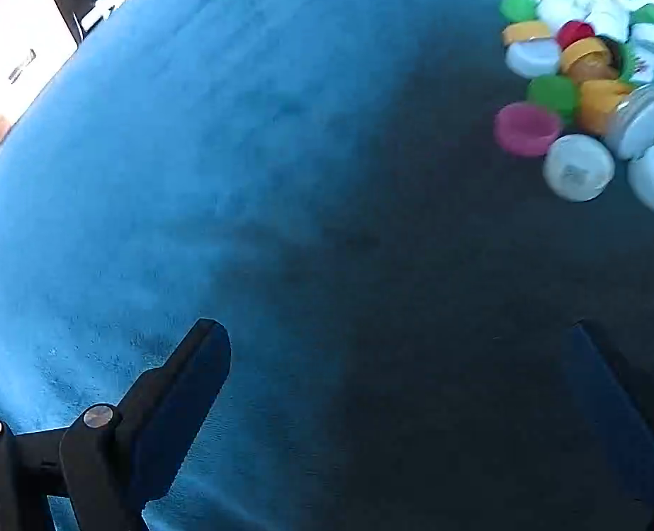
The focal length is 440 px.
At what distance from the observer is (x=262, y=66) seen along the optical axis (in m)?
0.237

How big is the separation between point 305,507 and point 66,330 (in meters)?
0.124

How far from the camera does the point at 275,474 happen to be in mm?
136

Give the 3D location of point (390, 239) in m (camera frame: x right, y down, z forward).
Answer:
(0.025, -0.010, 0.170)

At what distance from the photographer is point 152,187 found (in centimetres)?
20.1

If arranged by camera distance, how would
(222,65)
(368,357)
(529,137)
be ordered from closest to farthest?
(368,357) < (529,137) < (222,65)

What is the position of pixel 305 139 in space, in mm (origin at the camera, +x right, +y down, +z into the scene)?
(-11, -60, 203)

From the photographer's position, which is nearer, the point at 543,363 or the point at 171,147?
the point at 543,363

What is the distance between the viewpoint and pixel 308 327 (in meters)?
0.158

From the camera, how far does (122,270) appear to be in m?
0.180

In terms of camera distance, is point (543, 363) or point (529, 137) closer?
point (543, 363)

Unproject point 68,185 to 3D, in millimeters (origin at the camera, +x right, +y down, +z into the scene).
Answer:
(-148, -39, 212)

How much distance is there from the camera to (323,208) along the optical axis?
182mm

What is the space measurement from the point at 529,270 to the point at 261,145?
135 mm

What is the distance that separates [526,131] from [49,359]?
0.781ft

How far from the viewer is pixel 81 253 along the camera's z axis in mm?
188

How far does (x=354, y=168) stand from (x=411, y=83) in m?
0.066

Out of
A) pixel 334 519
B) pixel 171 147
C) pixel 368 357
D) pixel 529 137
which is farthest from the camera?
pixel 171 147

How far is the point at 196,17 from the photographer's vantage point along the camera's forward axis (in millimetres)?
282

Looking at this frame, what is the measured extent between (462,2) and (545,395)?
0.256m

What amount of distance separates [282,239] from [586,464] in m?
0.144

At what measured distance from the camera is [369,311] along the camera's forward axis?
158mm
